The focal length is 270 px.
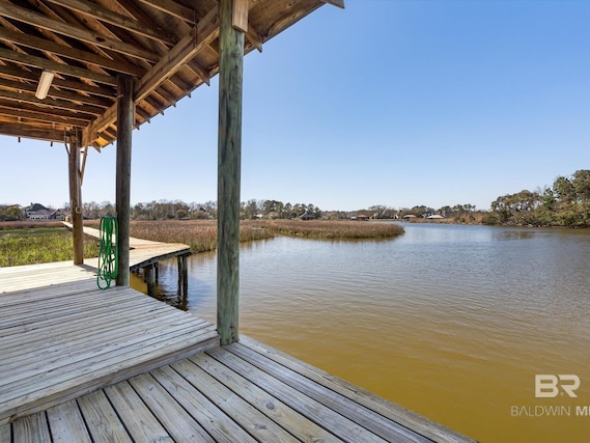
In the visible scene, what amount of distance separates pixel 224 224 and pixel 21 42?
3.04m

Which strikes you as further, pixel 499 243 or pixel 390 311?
pixel 499 243

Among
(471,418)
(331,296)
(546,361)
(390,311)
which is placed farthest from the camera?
(331,296)

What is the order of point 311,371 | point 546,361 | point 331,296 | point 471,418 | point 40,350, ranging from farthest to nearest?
point 331,296 > point 546,361 > point 471,418 > point 40,350 > point 311,371

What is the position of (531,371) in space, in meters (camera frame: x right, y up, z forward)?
(3.18, -2.02, 3.45)

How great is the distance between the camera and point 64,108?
4.64 m

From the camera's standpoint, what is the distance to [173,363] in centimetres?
209

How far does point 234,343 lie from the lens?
2.37 meters

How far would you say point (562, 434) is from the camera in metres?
2.53

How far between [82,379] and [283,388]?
50.2 inches

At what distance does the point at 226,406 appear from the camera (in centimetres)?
157

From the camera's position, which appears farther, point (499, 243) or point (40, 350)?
point (499, 243)

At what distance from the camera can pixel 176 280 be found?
28.7 feet

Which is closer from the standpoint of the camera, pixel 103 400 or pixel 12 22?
pixel 103 400

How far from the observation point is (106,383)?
1829mm

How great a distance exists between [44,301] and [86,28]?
3.26m

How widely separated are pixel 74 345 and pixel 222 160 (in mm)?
1930

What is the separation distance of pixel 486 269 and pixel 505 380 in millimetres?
7863

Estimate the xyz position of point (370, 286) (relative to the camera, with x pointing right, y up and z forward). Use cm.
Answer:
(217, -186, 753)

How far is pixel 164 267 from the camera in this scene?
35.9 ft

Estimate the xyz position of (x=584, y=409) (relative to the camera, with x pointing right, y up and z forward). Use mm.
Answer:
(3208, -2077, 2822)

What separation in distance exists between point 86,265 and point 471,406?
7365mm

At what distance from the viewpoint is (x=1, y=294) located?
388 centimetres
